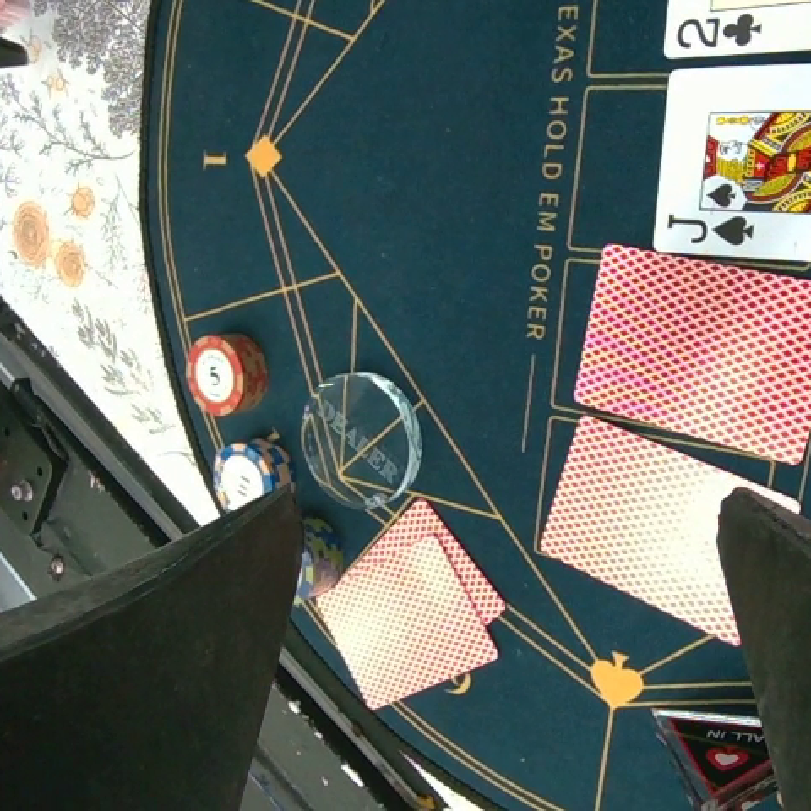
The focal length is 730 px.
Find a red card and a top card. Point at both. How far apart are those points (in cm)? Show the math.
Red card: pixel (712, 337), depth ≈ 26.3 cm
Top card: pixel (771, 34), depth ≈ 24.0 cm
Gap across the image ≈ 9.9 cm
Depth gap = 26.3 - 24.0 = 2.3 cm
Total distance = √(gap across the image² + depth gap²) = √(9.9² + 2.3²) = 10.2 cm
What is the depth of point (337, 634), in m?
0.369
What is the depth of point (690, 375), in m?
0.269
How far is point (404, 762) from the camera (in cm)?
39.3
